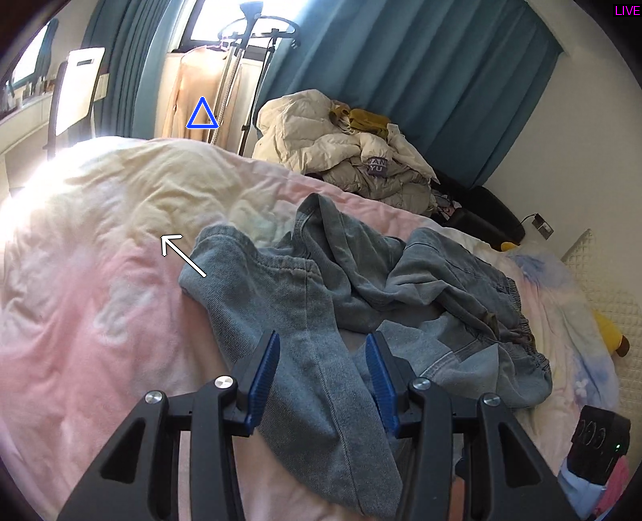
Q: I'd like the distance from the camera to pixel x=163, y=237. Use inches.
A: about 10.0 in
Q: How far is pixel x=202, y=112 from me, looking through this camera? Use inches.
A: about 36.1 in
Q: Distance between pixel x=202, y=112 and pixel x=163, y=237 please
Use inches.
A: about 42.3 in
